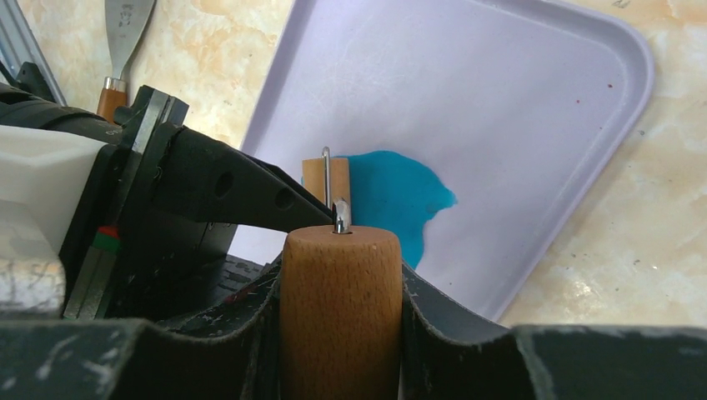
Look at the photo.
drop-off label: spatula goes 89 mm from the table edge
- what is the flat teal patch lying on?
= the lavender tray
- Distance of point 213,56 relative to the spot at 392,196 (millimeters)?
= 204
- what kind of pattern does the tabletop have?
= mottled, marble-like
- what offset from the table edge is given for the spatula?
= 89 mm
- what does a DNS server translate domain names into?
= IP addresses
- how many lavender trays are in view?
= just one
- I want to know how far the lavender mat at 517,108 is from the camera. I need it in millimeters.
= 205
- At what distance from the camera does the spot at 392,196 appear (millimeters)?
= 244
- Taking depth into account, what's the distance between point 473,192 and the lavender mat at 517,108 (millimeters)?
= 53
